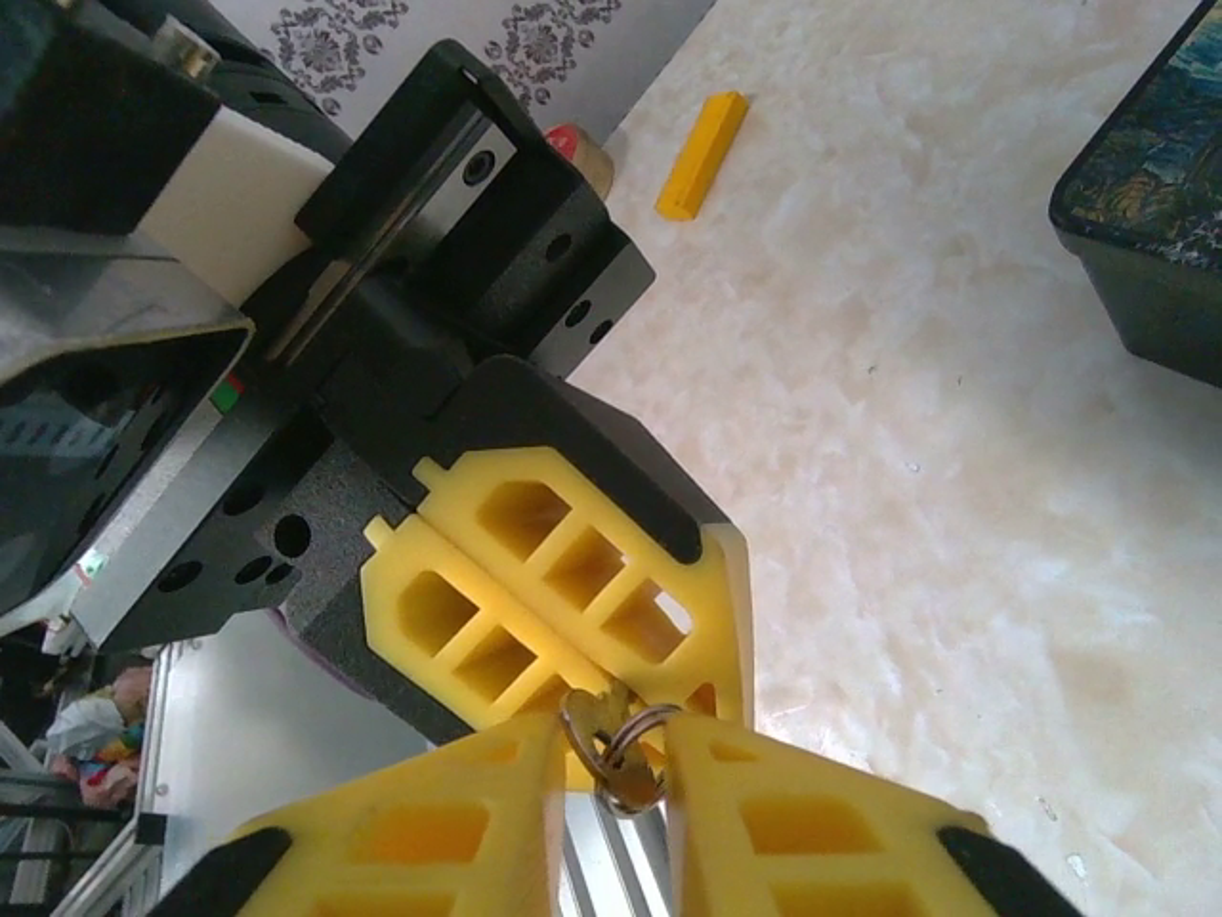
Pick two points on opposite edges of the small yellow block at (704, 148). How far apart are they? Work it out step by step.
Physical size ≈ 9.4 cm
Endpoints: (671, 218), (732, 93)
Size in the image = √((732 - 671)² + (218 - 93)²) = 139 px
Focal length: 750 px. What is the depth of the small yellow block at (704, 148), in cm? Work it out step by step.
Depth = focal length × physical size / size in the image = 750 × 9.4 / 139 = 50.7 cm
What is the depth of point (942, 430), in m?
0.319
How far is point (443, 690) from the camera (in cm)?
11.0
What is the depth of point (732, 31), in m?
0.561
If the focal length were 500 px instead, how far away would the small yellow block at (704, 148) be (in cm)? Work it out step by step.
Depth = focal length × physical size / size in the image = 500 × 9.4 / 139 = 33.8 cm
